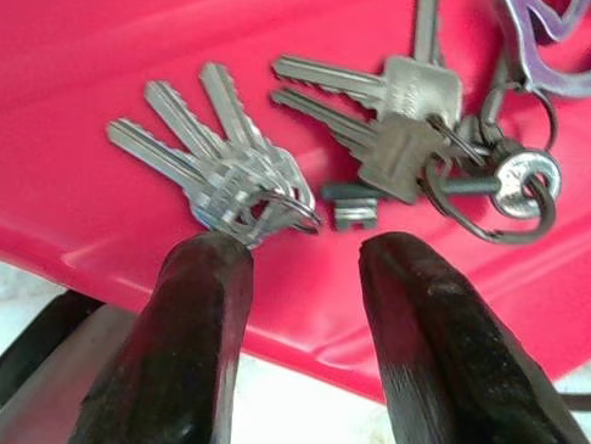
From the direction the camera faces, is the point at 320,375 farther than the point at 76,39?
Yes

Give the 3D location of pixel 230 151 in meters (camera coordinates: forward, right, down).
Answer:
(0.120, -0.016, -0.018)

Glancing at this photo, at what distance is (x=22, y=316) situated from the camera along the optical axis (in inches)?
20.12

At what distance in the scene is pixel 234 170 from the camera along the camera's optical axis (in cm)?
12.0

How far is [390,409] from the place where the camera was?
0.086 m

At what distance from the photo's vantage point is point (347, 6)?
0.127m

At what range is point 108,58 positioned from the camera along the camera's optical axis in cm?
11.4

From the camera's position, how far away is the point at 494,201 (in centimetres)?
12.5

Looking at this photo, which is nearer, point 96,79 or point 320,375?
point 96,79

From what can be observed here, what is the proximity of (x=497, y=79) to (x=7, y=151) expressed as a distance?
12.6 cm

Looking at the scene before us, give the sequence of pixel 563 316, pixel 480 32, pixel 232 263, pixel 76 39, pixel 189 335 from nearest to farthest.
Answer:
1. pixel 189 335
2. pixel 232 263
3. pixel 76 39
4. pixel 480 32
5. pixel 563 316

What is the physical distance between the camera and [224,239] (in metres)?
0.093

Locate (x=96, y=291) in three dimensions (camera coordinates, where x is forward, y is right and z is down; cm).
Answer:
(12.6, -5.2, 1.8)

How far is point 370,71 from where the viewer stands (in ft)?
0.424

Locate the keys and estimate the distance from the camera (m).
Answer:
[386, 134], 0.121 m

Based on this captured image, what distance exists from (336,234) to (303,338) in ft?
0.102

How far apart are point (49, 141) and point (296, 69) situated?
0.206 feet

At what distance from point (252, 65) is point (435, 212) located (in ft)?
0.215

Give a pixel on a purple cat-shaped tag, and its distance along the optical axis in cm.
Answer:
(575,18), 13.0 cm
